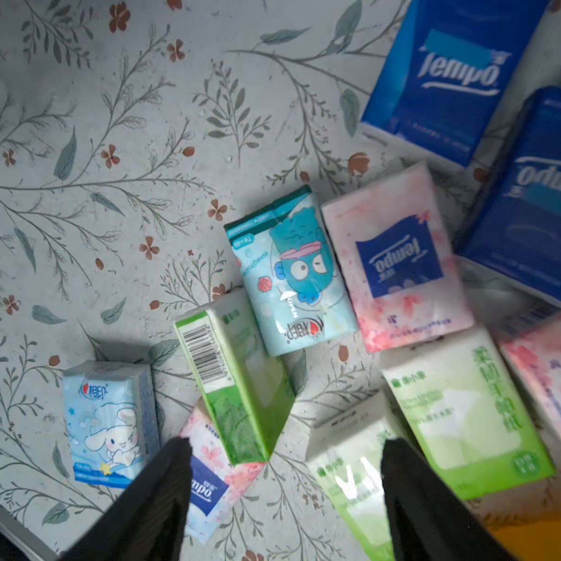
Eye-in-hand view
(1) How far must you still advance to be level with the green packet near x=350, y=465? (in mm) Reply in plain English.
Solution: Roughly 46 millimetres ahead of the tips.
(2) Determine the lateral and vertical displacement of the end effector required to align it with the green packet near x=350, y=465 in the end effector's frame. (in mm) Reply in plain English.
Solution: About 32 millimetres to the right and 73 millimetres down.
